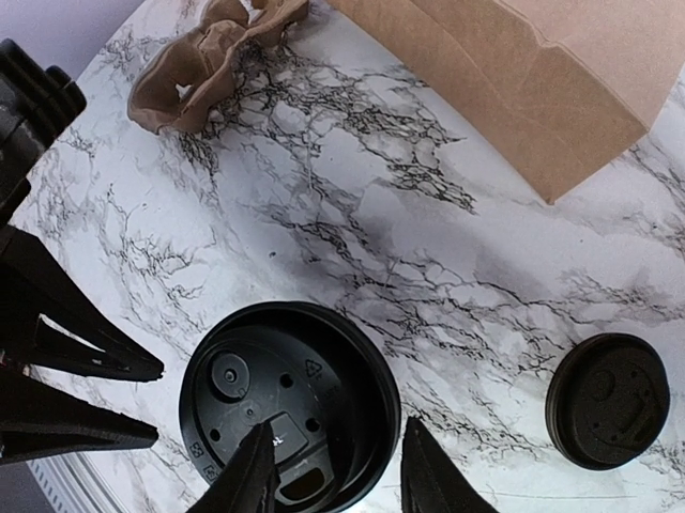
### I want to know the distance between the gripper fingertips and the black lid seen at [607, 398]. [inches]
7.0 in

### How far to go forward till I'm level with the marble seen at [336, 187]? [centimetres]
19.7 cm

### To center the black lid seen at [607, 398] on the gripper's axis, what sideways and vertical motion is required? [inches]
6.3 in right, then 2.4 in down

